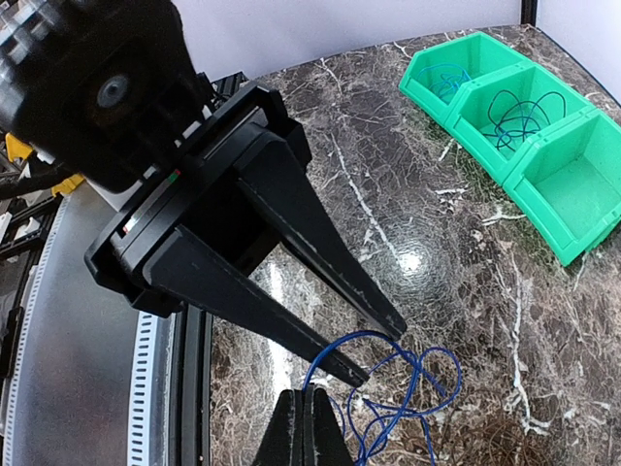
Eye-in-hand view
- the spot at pixel [582, 301] distance to camera (inches): 10.4
- the spot at pixel [160, 288] camera distance (inches): 4.0
- the spot at pixel [175, 399] distance from lens (inches): 13.7
- camera depth of the spot at pixel [490, 162] (inches): 13.6
- the spot at pixel [411, 167] → the spot at pixel [490, 162] length (inches): 4.3
- sensor-to-spot at pixel [29, 247] distance (inches): 24.8
- sensor-to-spot at pixel [418, 447] distance (inches): 10.0
